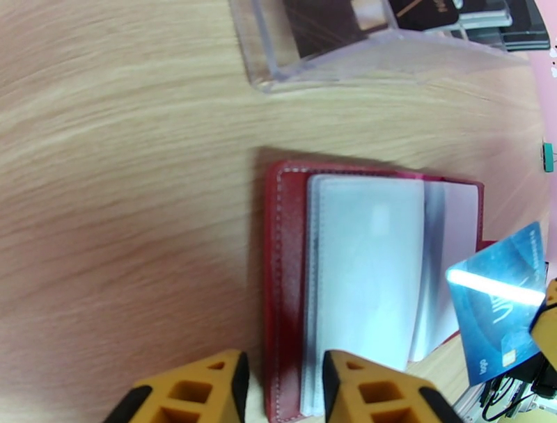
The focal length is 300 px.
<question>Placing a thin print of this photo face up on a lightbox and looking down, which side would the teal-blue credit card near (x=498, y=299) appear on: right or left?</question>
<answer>right</answer>
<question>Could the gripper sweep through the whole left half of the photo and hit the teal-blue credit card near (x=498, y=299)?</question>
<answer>no</answer>
